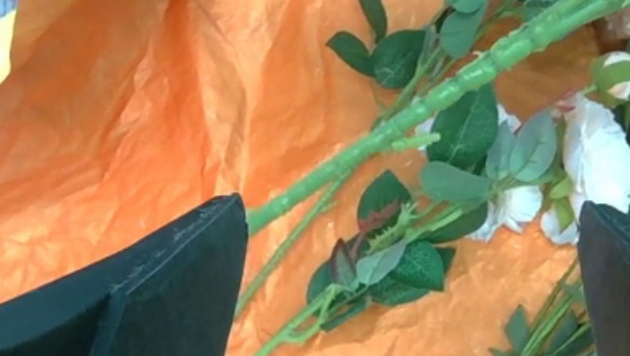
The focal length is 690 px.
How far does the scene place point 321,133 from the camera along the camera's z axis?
444mm

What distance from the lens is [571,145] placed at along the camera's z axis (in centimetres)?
31.0

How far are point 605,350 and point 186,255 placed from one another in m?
0.08

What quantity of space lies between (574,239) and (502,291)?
0.193ft

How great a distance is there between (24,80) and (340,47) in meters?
0.19

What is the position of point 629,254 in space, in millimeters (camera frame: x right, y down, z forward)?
(51, 13, 107)

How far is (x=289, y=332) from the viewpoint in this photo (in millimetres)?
409

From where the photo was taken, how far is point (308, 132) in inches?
17.64

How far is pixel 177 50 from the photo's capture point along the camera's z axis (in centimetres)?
48.0

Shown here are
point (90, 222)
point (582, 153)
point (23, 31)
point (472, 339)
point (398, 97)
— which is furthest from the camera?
point (90, 222)

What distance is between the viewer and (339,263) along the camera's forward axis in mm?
386

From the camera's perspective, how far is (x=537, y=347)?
35.2cm

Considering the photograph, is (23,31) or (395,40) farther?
(395,40)

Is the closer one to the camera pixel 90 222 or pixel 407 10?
pixel 407 10

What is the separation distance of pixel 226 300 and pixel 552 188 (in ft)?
0.77

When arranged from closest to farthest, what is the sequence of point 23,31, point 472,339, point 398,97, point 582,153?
point 582,153, point 23,31, point 472,339, point 398,97

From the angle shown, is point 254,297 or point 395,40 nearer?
point 395,40

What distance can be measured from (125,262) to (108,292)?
1.3cm

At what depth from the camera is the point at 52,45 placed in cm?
42.1

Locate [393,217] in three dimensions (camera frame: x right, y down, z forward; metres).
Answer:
(0.043, 0.021, 0.375)

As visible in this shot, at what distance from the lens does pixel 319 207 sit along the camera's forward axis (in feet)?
1.39

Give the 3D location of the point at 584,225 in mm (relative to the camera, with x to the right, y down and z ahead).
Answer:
(56, 10, 138)

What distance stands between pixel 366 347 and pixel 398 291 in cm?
4.3
